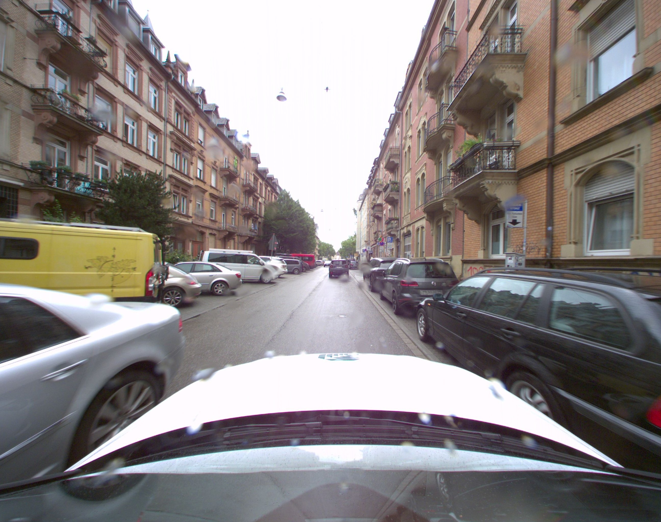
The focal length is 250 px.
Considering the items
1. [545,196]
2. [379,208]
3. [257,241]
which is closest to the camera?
[545,196]

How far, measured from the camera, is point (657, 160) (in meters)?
4.40

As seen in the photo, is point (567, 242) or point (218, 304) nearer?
point (567, 242)

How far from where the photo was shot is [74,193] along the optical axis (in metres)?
13.2

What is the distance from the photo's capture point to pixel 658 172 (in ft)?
14.3

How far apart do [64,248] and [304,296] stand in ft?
24.1

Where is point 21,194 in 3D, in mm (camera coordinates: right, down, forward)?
(-14077, -2868, 11114)

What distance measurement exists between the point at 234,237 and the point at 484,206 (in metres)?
31.2

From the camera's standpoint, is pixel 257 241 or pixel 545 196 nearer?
pixel 545 196

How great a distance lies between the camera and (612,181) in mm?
5317

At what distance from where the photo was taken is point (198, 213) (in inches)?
1017

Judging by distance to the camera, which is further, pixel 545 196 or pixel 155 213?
pixel 155 213

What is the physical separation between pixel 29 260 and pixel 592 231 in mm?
11806

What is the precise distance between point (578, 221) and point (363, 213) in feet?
180

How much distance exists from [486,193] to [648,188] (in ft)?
11.6

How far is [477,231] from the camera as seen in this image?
9.88m

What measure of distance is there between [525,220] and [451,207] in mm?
4750

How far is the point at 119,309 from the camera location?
2.03 m

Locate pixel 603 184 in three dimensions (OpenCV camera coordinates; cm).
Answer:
(596, -165, 549)

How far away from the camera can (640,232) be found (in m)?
4.61

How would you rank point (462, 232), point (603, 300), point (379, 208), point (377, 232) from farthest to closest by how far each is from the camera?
point (377, 232), point (379, 208), point (462, 232), point (603, 300)

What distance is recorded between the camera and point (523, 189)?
743cm

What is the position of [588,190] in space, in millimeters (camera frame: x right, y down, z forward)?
(5931, -1601, 5780)
